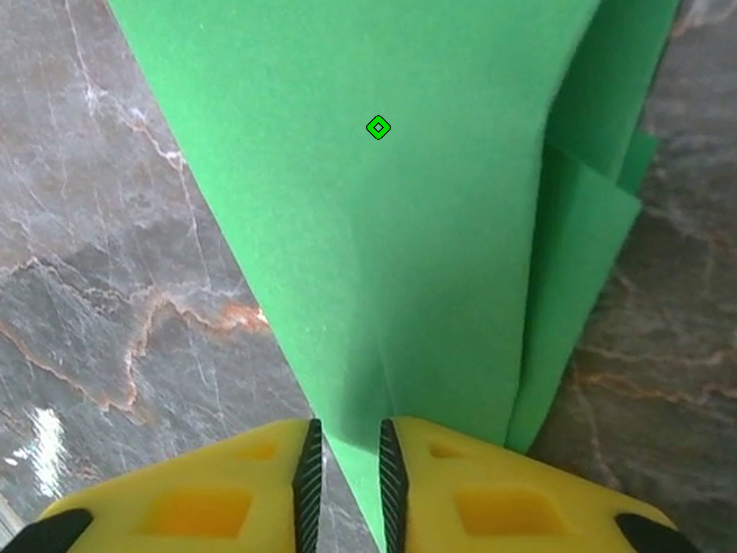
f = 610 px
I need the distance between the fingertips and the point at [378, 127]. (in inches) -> The gap is 1.9 in.
